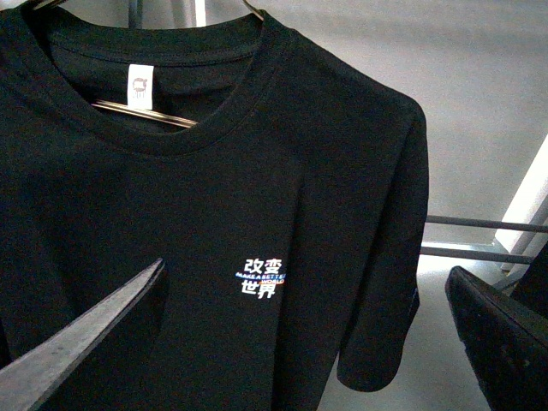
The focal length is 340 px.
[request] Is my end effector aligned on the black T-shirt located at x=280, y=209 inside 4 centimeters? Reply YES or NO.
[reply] NO.
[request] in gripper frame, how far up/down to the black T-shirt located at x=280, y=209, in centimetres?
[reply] 7 centimeters down.
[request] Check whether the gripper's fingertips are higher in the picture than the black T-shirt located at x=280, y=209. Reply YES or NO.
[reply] NO.
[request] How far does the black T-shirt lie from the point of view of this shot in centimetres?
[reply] 27 centimeters.
